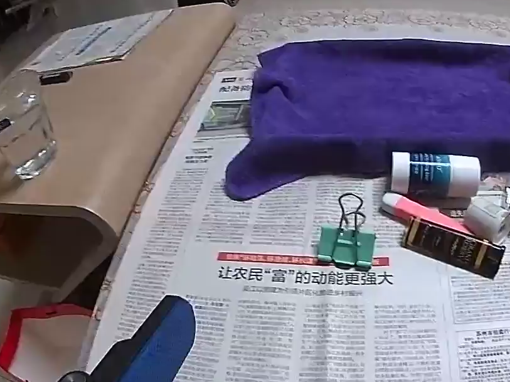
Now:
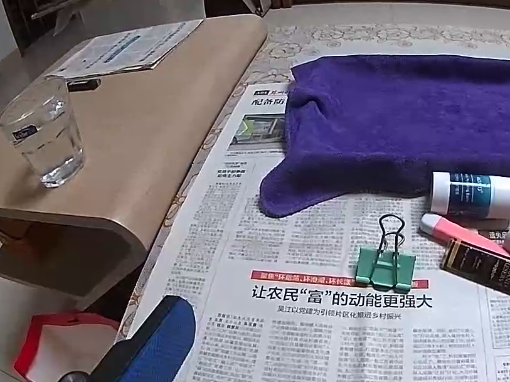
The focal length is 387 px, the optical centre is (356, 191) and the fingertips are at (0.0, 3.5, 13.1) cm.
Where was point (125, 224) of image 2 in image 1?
[97, 211]
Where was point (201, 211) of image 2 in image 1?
[170, 197]
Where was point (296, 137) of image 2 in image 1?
[261, 121]
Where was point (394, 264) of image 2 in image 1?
[355, 243]
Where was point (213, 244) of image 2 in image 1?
[181, 228]
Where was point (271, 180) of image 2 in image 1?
[236, 164]
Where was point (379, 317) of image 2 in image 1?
[341, 294]
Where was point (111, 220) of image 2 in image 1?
[84, 208]
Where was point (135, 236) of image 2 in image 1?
[107, 224]
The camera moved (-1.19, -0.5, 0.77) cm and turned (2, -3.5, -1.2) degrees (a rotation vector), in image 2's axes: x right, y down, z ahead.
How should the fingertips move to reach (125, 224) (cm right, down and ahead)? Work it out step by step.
Same point in image 1: (97, 211)
Lens distortion: too large to triangulate
Depth ≈ 28.4 cm
Right of the camera ≈ -19.5 cm
Down from the camera ≈ 2.8 cm
Offset = (right, down, depth) - fingertips = (-19.5, 2.8, 28.4) - (0.0, 3.5, 13.1) = (-19.5, -0.7, 15.3) cm
Between the fingers? no
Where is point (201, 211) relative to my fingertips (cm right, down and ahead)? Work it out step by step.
Same point in image 1: (170, 197)
Lens distortion: too large to triangulate
Depth ≈ 33.8 cm
Right of the camera ≈ -14.3 cm
Down from the camera ≈ 1.9 cm
Offset = (right, down, depth) - fingertips = (-14.3, 1.9, 33.8) - (0.0, 3.5, 13.1) = (-14.3, -1.6, 20.7) cm
Between the fingers? no
